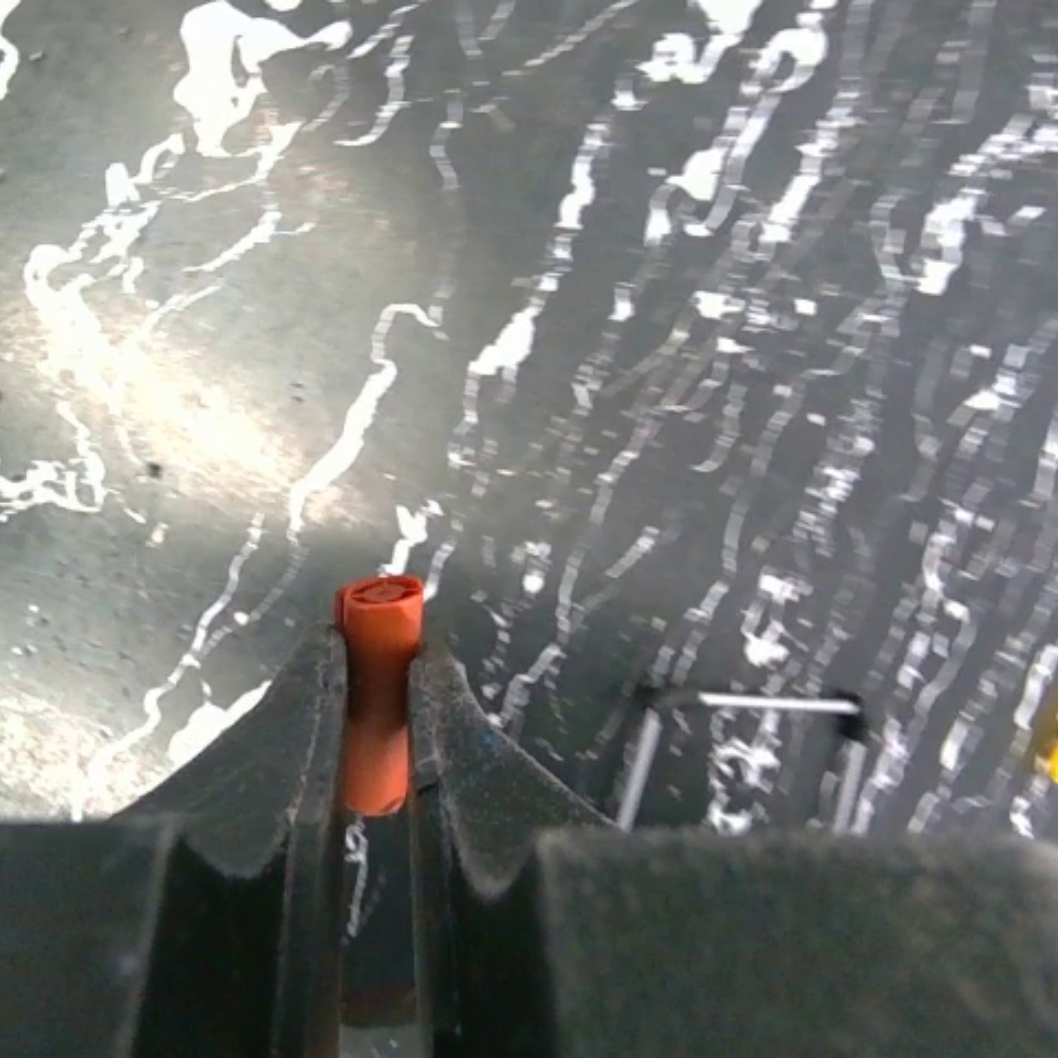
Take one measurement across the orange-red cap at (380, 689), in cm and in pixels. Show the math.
Physical span ≈ 3.5 cm
Edges: (380, 578), (380, 816)
Apparent span = 816 − 578 = 238 px
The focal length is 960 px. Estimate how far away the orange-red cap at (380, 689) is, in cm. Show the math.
Depth = focal length × physical span / apparent span = 960 × 3.5 / 238 = 14.1 cm
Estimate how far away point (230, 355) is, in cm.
27.6
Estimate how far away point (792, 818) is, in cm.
45.0
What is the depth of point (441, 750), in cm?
9.5
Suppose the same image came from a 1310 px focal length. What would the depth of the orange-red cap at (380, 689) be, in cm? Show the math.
Depth = focal length × physical span / apparent span = 1310 × 3.5 / 238 = 19.3 cm
